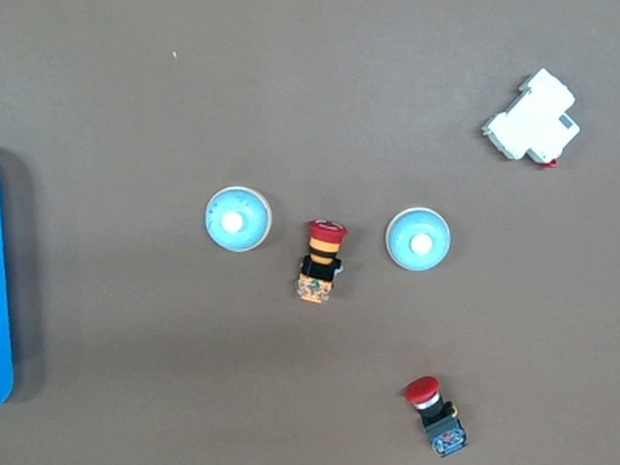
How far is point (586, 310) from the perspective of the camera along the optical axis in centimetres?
59.4

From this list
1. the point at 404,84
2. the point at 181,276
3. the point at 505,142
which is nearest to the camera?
the point at 505,142

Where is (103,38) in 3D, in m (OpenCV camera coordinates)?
(-0.195, -0.184, 0.607)

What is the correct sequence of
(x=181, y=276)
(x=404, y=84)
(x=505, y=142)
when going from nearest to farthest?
1. (x=505, y=142)
2. (x=404, y=84)
3. (x=181, y=276)

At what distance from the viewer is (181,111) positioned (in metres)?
0.61

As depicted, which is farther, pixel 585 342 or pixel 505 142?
pixel 585 342

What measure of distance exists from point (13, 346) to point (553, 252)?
0.57m

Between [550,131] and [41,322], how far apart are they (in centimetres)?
54.5

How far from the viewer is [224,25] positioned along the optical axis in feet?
1.95

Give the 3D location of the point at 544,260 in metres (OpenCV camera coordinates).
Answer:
(0.240, 0.028, 0.593)

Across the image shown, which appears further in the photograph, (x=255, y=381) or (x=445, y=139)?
(x=255, y=381)

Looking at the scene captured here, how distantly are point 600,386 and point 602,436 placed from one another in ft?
0.19

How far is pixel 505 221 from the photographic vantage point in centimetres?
59.2

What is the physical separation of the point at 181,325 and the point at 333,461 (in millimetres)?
218

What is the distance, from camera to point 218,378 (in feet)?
2.10

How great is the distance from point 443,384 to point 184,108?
1.262 feet

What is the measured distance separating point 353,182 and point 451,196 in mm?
99

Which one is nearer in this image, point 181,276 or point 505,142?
point 505,142

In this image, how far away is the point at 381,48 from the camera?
58.4 centimetres

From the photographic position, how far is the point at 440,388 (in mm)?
620

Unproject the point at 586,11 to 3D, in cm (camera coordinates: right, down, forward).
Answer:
(26.5, -21.2, 56.0)

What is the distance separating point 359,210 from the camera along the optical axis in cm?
60.5

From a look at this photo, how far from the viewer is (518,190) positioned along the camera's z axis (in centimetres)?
58.7
